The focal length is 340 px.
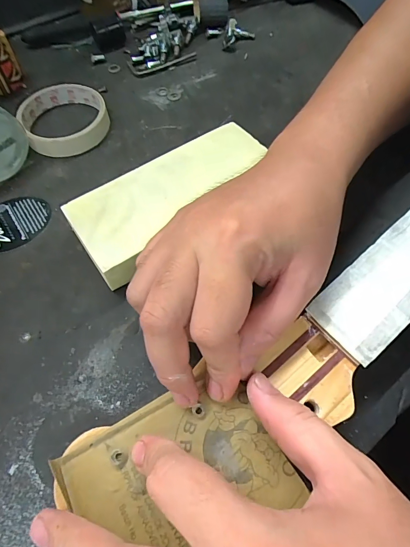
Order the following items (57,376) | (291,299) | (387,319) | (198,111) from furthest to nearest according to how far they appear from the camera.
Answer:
(198,111) > (57,376) > (387,319) > (291,299)

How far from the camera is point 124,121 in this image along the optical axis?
35.6 cm

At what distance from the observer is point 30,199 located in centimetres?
30.5

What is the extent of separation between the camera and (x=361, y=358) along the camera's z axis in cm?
20.1

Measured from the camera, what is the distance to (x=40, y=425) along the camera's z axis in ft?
0.708

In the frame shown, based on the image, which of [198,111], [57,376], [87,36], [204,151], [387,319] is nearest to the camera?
[387,319]

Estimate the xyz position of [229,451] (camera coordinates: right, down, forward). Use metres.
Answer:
(0.013, 0.097, 0.186)

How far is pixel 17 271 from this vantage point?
271 mm

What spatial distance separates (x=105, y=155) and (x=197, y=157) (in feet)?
0.336

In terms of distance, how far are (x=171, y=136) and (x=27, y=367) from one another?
0.815ft

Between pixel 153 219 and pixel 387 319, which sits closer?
pixel 387 319

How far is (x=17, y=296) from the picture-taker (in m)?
0.261

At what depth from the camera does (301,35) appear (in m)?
0.429

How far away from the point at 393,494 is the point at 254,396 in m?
0.070

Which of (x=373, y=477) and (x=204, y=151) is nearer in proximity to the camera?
(x=373, y=477)

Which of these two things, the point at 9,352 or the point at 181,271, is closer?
the point at 181,271

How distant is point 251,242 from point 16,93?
37.0 cm

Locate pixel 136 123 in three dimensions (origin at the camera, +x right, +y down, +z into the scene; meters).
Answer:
(-0.071, -0.155, 0.353)

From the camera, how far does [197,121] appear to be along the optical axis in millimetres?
351

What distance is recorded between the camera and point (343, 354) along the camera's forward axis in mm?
206

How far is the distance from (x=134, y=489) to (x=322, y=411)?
0.365 feet

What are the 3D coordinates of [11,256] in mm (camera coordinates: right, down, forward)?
(-157, -13, 277)

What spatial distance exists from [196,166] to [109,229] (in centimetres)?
9.2
